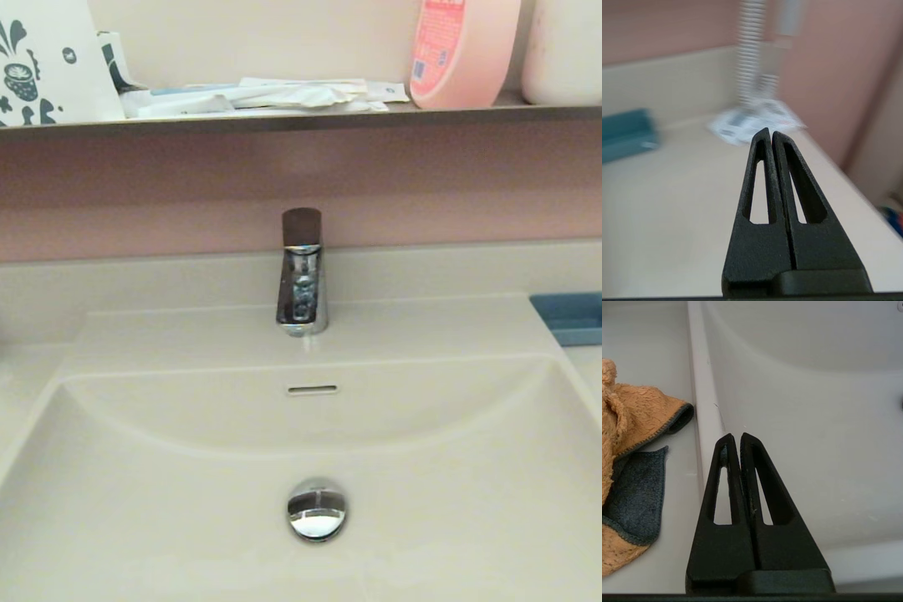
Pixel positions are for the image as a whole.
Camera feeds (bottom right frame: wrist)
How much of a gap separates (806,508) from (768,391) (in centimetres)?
17.1

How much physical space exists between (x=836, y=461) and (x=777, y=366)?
0.16 m

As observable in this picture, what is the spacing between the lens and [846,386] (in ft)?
1.25

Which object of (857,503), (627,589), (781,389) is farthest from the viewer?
(781,389)

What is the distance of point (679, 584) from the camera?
0.546 feet

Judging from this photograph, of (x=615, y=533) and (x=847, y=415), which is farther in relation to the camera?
(x=847, y=415)

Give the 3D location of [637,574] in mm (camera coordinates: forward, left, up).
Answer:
(169, 76, -81)

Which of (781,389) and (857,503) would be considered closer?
(857,503)

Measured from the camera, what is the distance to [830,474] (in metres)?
0.28

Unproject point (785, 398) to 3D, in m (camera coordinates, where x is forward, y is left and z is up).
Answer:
(0.352, -0.040, 0.067)

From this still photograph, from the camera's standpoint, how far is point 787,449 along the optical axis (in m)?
0.29

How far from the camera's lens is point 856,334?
0.38 m

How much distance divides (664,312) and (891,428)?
0.36 metres

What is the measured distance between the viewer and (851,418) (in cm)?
34.0

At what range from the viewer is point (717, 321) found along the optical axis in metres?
0.34

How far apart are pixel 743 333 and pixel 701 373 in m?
0.19

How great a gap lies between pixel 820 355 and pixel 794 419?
4.71 inches

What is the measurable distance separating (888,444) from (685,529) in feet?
0.79

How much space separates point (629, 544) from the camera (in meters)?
0.17

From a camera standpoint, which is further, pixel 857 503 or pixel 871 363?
pixel 871 363

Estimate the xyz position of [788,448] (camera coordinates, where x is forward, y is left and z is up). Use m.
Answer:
(0.296, -0.036, 0.003)

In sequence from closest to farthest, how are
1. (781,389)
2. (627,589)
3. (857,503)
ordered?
1. (627,589)
2. (857,503)
3. (781,389)

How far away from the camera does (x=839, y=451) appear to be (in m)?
0.30
